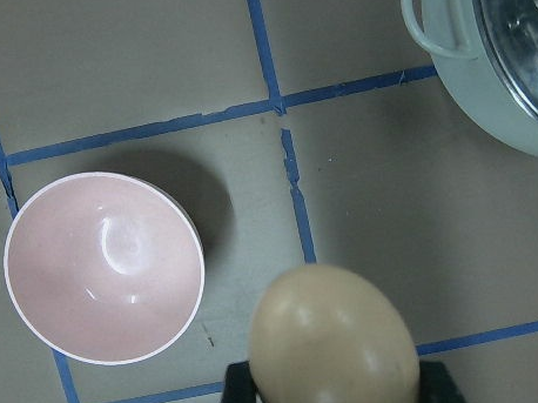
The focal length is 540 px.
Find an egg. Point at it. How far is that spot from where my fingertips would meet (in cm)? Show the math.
Where the fingertips would meet: at (335, 397), depth ≈ 16.0 cm
Egg: at (333, 358), depth ≈ 14.5 cm
Ahead = object depth - fingertip depth = 14.5 - 16.0 = -1.5 cm
Right of the fingertips ≈ -0.2 cm
Down from the fingertips ≈ -1.6 cm
Distance = √(ahead² + right² + down²) = √((-1.5)² + (-0.2)² + (-1.6)²) = 2.2 cm
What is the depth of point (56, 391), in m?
0.497
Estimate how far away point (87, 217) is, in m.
0.443
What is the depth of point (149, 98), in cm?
44.7
